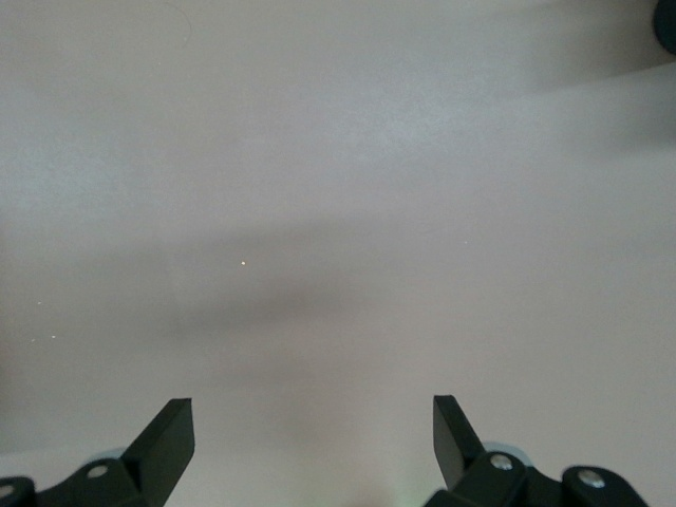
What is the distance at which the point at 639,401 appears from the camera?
24.18 inches

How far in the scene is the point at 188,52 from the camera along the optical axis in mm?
526

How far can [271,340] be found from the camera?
0.609m

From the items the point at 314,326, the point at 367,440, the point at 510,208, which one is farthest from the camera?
the point at 367,440

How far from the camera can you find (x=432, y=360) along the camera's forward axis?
1.998ft

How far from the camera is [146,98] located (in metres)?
0.540

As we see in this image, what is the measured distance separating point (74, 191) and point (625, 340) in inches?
32.33

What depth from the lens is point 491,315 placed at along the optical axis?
59.1cm

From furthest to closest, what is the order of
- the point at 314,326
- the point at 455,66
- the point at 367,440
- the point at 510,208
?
the point at 367,440 → the point at 314,326 → the point at 510,208 → the point at 455,66

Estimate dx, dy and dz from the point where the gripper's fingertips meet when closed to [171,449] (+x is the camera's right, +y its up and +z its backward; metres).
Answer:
(-0.044, -0.003, 0.032)

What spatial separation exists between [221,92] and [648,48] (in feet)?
1.793

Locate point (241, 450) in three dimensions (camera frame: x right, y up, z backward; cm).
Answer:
(-15.9, -31.3, -65.1)

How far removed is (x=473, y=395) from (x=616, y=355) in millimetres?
217

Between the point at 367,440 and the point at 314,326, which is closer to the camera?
the point at 314,326

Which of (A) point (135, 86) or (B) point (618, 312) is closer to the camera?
(A) point (135, 86)

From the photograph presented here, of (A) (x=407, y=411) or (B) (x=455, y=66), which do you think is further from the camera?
(A) (x=407, y=411)

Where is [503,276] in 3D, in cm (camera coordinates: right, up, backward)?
(23.1, -3.0, -57.9)

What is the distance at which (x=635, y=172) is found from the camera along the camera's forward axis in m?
0.543

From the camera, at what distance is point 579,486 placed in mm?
94

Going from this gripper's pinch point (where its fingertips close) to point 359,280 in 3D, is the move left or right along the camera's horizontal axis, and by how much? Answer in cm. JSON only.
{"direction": "right", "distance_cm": 3.8}

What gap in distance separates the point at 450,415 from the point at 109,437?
70.4cm

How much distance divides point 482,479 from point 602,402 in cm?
65.5

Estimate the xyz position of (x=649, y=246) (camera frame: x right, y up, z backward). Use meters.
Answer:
(0.430, 0.012, -0.564)

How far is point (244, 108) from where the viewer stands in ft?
1.769

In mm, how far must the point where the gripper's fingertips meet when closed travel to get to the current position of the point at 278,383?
488

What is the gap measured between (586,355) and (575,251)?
16.1cm

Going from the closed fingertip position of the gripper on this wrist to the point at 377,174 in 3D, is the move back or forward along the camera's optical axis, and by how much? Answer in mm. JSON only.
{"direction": "forward", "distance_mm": 389}
